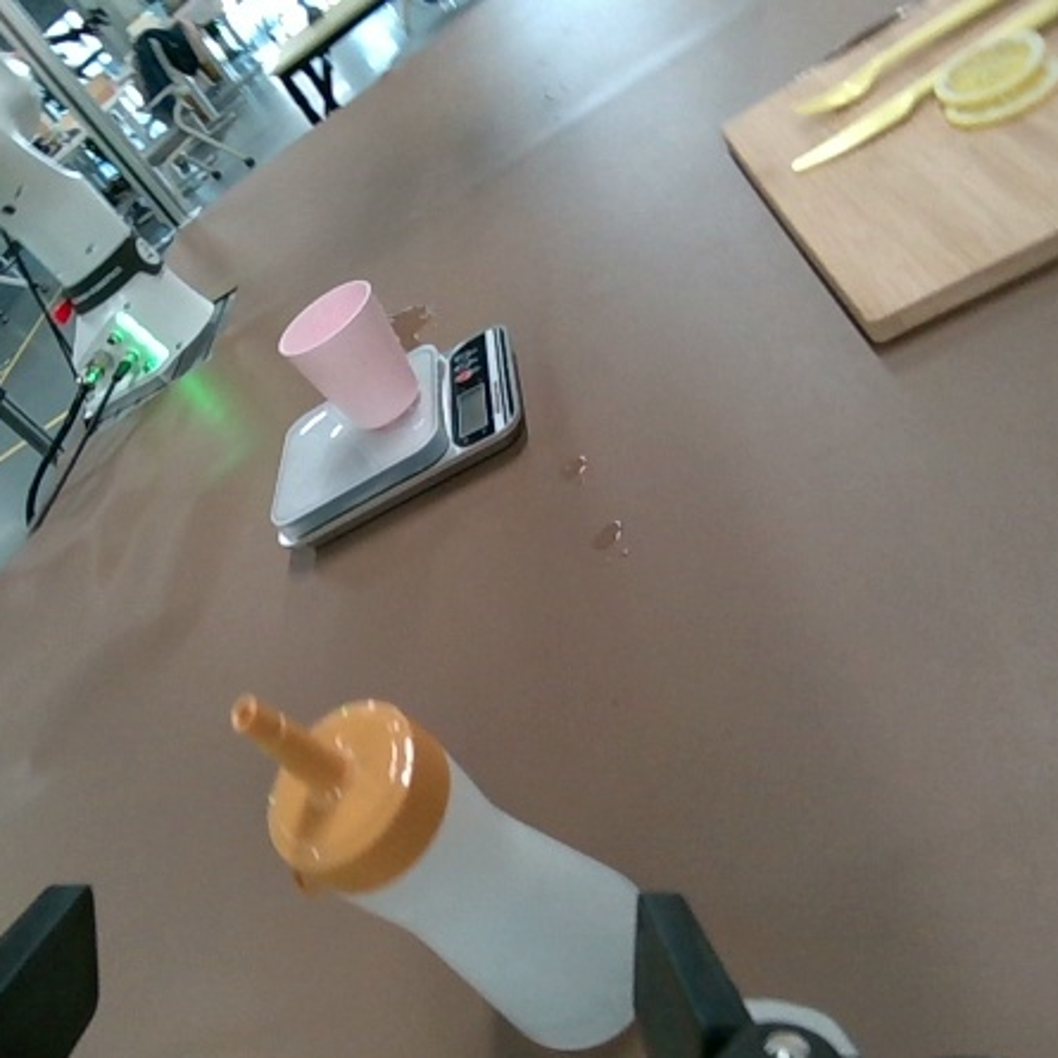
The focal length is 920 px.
Pulling the scale at [345, 474] toward the side edge of the photo it's closest to: left or right?
a) right
b) left
-> b) left
To push the pink cup off the nearer of the photo's left and right edges, which side of it do I poke, right or left?
a) left
b) right
-> b) right
If the scale at [345, 474] were shoved to the left across the picture, would it head toward the middle or the edge?
a) the middle
b) the edge
-> b) the edge
